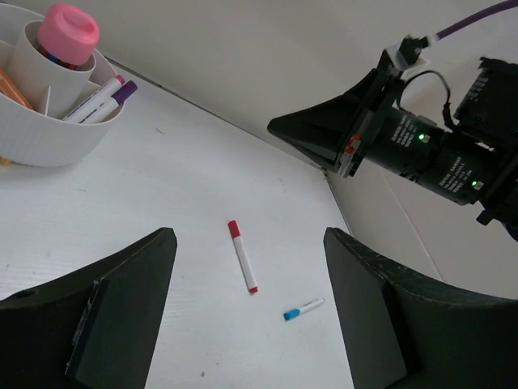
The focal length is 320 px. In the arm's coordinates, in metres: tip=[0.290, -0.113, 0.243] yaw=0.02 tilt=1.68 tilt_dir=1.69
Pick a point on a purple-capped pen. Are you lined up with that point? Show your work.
Purple-capped pen: pixel (123, 93)
Spot straight below the gripper: (64, 368)
Gap right in the picture ≈ -0.081 m (measured parallel to the ground, though from here the point appears right of the landing spot)
Gap up in the picture ≈ 0.242 m
Picture right, in the arm's axes = (cos(yaw), sin(yaw)) = (cos(0.02), sin(0.02)) = (1.000, 0.020)
Picture up, in the arm's axes = (-sin(yaw), cos(yaw)) = (-0.020, 1.000)
Move = gap right * picture right + gap up * picture up = -0.081 * (1.000, 0.020) + 0.242 * (-0.020, 1.000) = (-0.086, 0.240) m
Goal = tip + move = (0.290, -0.113) + (-0.086, 0.240) = (0.204, 0.127) m
Length of the move = sqrt((-0.086)^2 + 0.240^2) = 0.255 m
Lined up (within 0.02 m)? 0.255 >= 0.02, so no
